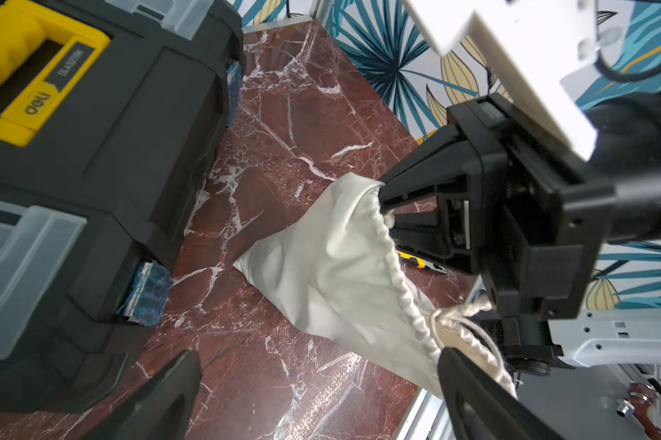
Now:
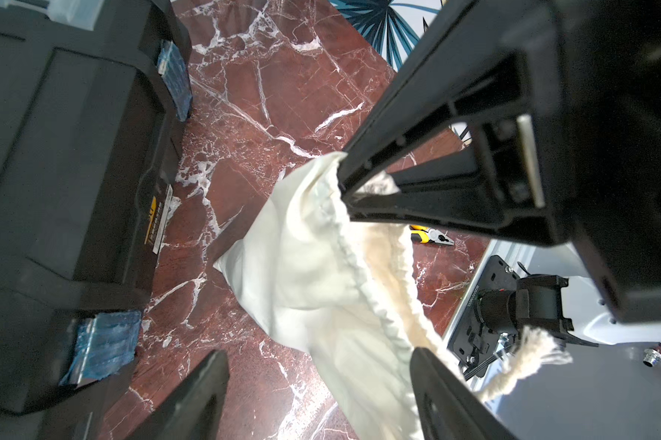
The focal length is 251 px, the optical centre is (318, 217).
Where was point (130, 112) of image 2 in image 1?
[206, 104]
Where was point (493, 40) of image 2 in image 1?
moved
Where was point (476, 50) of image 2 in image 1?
moved
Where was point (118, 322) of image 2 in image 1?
[162, 276]
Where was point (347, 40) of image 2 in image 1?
[362, 91]
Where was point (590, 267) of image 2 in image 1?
moved
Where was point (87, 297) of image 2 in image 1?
[153, 239]
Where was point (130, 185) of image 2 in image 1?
[191, 162]
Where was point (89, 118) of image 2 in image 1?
[180, 101]
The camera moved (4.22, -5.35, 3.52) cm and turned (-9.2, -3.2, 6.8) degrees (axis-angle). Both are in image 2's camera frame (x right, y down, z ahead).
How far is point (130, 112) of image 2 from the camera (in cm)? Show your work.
Same point in image 1: (206, 104)
Lens distortion: small, but non-square pixels can throw off triangulation
Depth: about 21.3 cm
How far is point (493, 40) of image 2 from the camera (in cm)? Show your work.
Same point in image 1: it moved, so can't triangulate
Depth: about 4.9 cm
